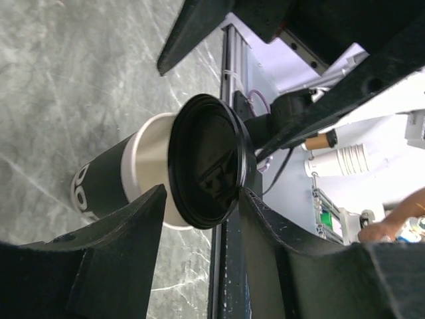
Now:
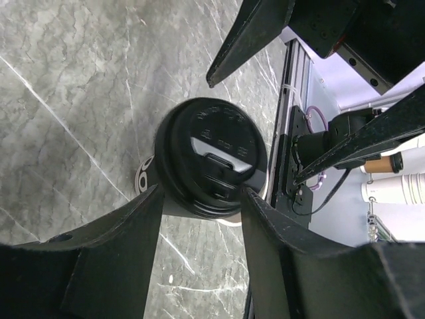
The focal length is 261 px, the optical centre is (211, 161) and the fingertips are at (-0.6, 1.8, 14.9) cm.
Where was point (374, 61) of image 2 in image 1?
[313, 45]
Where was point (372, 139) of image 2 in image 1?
[320, 115]
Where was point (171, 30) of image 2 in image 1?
[96, 14]
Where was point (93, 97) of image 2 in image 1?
[5, 92]
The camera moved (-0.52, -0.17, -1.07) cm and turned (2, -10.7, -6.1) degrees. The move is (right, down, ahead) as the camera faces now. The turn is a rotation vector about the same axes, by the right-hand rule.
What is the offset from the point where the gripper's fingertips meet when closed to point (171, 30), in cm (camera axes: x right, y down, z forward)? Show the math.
In image 1: (96, 14)
Lens distortion: small
Corrected for the turn = (96, 14) rotated by (-2, 10.7, 6.1) degrees = (166, 25)
Disparity in x = 166 − 171 = -5 px, too small to triangulate
Depth ≈ 33.3 cm
Right of the camera = (x − centre x) × depth / focal length = (171 − 211) × 33.3 / 261 = -5.1 cm
Down from the camera = (y − centre y) × depth / focal length = (30 − 161) × 33.3 / 261 = -16.7 cm
From the fingertips = (right, down, depth) − fingertips = (-5.1, -16.7, 33.3) − (-0.6, 1.8, 14.9) = (-4.5, -18.5, 18.4) cm
Is that point where the fingertips would close? no
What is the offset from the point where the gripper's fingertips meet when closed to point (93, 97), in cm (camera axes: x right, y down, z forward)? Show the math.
In image 1: (5, 92)
Lens distortion: small, but the shift is too small to rely on once the turn is undone
Depth ≈ 24.6 cm
Right of the camera ≈ -11.3 cm
Down from the camera ≈ -6.1 cm
From the fingertips = (right, down, depth) − fingertips = (-11.3, -6.1, 24.6) − (-0.6, 1.8, 14.9) = (-10.7, -7.9, 9.7) cm
Is that point where the fingertips would close? no
